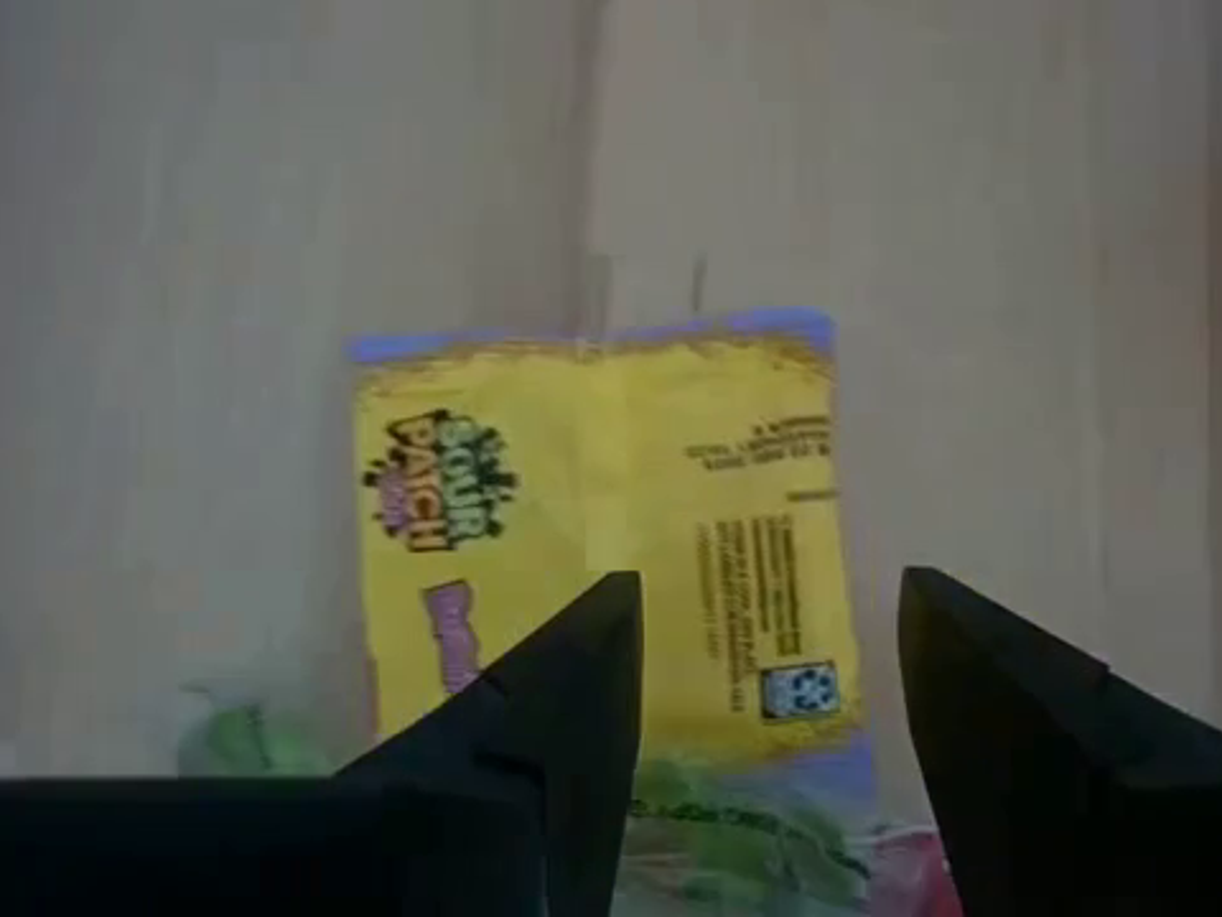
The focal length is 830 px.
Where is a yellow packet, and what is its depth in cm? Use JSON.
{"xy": [568, 459], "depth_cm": 13.6}
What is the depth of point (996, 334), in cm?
14.6
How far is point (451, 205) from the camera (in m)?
0.153
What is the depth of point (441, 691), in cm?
13.0
